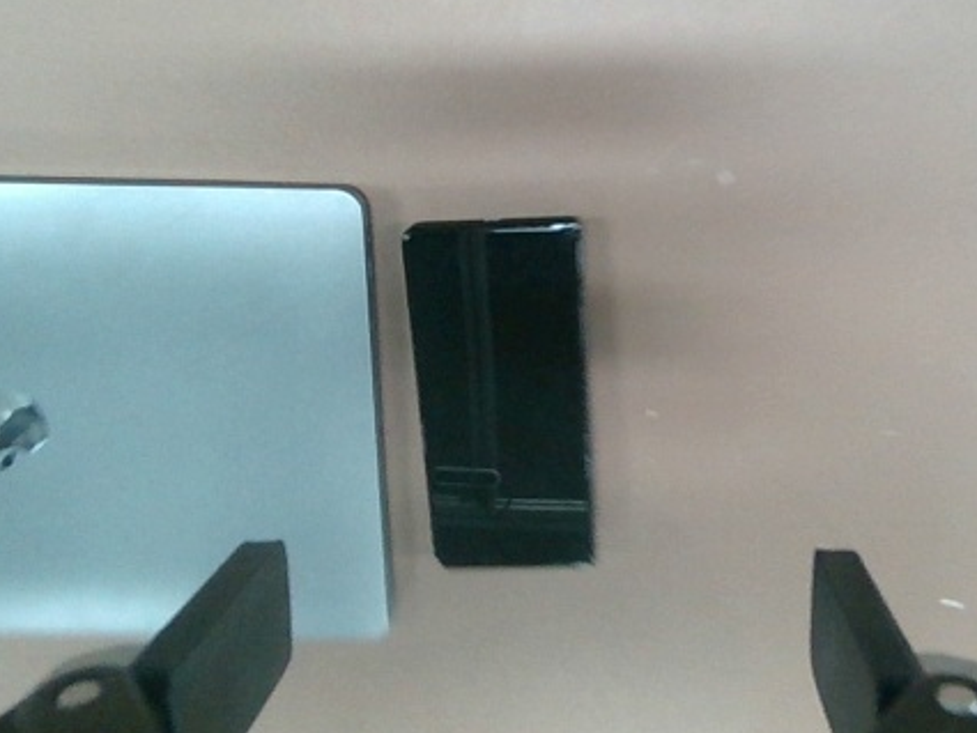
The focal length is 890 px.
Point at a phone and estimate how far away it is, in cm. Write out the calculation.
Position in the image: (499, 394)
Edges: (419, 397), (586, 389)
Span in the image = sqrt((586 - 419)^2 + (397 - 389)^2) = 167 px
Actual span: about 7.0 cm
Depth = focal length * actual span / span in the image = 890 * 7.0 / 167 = 37.3 cm
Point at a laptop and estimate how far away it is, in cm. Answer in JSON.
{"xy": [132, 403], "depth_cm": 36.9}
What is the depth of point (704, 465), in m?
0.389
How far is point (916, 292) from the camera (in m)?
0.367
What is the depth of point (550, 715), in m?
0.427
